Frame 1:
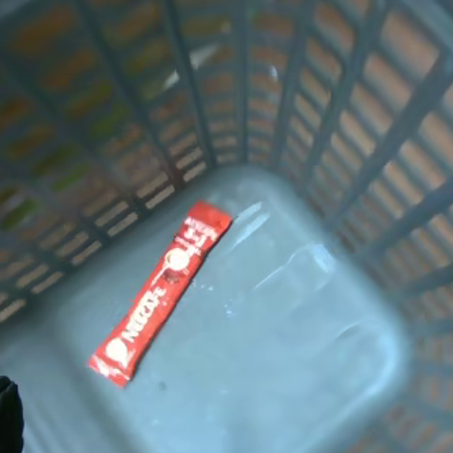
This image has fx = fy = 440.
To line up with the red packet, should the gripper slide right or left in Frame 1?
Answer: Left
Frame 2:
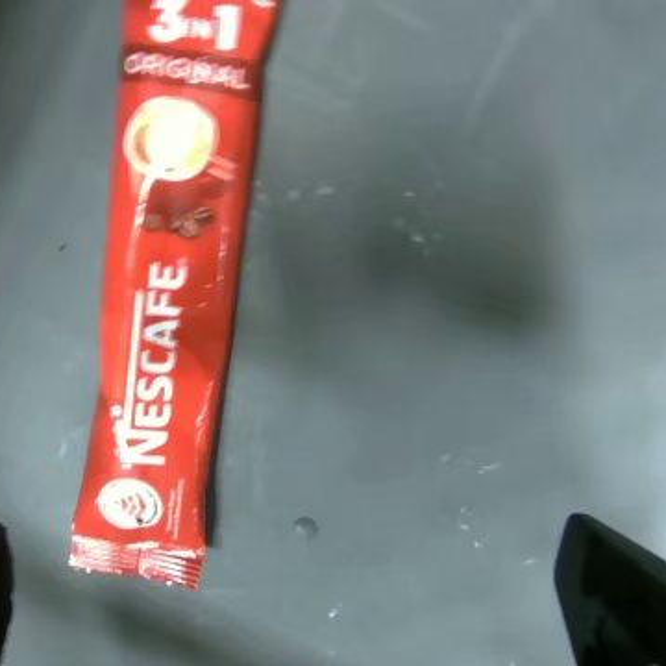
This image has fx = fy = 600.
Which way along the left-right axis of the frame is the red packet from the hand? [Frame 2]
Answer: Left
